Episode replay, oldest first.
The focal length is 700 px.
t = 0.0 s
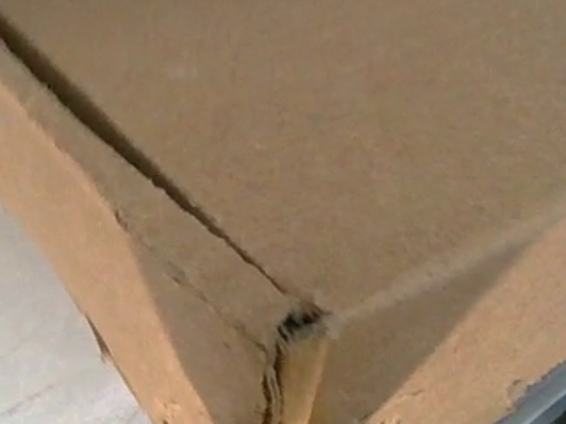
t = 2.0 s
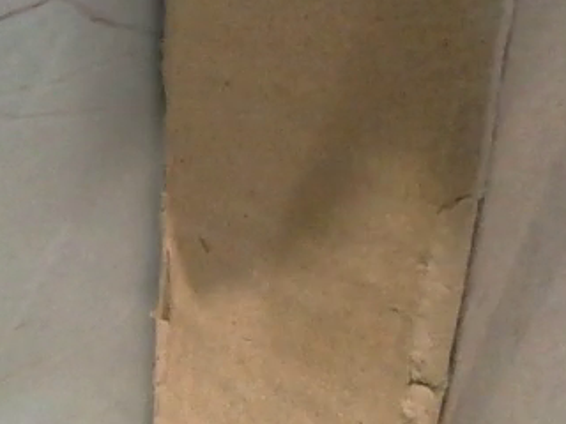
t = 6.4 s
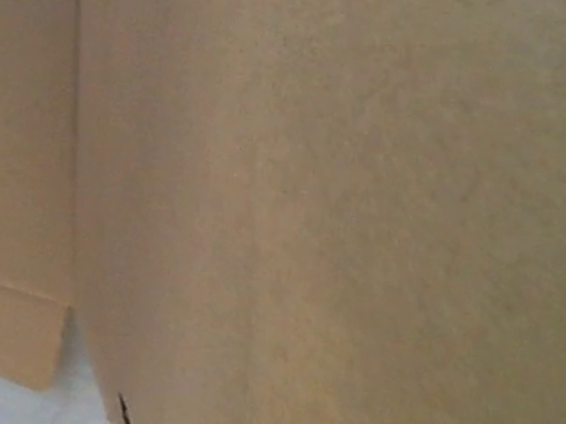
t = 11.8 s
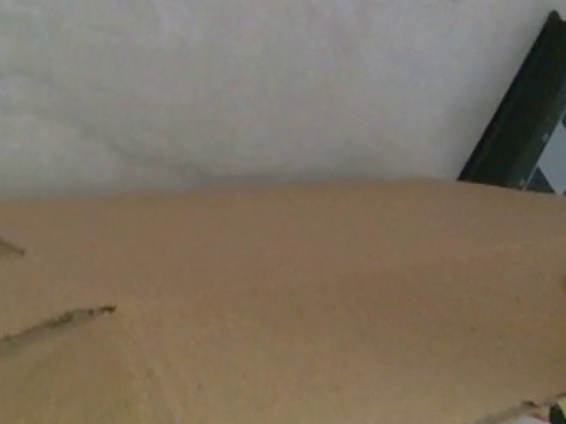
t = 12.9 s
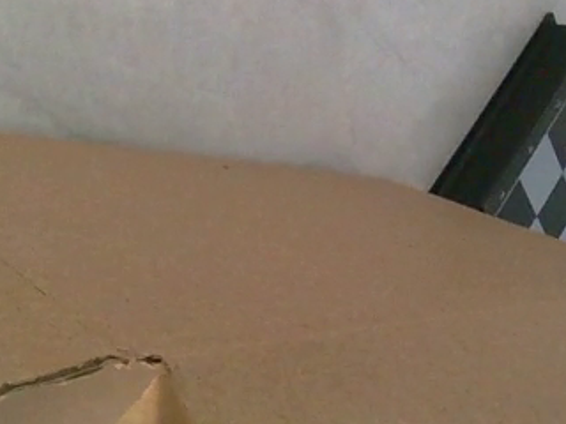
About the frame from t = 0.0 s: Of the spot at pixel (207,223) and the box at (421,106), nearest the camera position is the spot at pixel (207,223).
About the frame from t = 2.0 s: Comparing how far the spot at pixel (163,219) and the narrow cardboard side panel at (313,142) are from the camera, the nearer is the narrow cardboard side panel at (313,142).
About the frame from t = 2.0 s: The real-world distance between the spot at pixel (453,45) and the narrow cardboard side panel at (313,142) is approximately 19 mm.
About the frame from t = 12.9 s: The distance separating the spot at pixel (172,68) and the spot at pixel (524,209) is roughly 263 mm.
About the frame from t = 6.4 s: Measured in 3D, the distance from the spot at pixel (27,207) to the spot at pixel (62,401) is 115 mm.
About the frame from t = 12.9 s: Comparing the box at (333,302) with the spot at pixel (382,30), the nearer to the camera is the box at (333,302).
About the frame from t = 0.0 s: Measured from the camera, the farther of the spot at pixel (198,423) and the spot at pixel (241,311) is the spot at pixel (198,423).
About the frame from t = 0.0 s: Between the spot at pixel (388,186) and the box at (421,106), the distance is 22 mm.
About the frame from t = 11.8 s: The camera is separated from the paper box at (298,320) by 152 mm.
